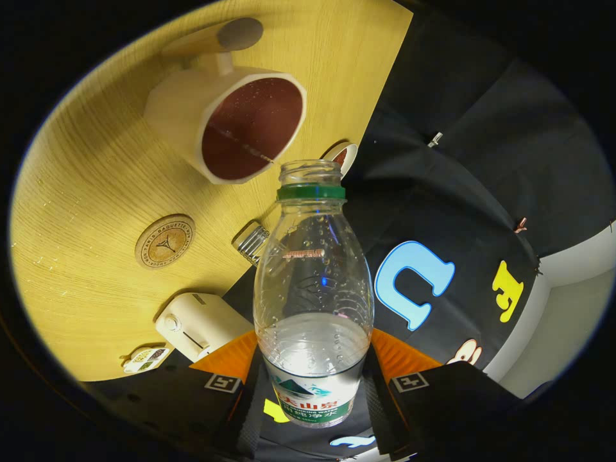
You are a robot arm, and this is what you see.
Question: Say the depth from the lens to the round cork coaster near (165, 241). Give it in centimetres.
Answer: It's about 23.3 cm away.

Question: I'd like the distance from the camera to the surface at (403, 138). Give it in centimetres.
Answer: Maybe 84.7 cm.

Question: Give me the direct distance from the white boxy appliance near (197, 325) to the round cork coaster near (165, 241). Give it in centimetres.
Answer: ~19.0 cm

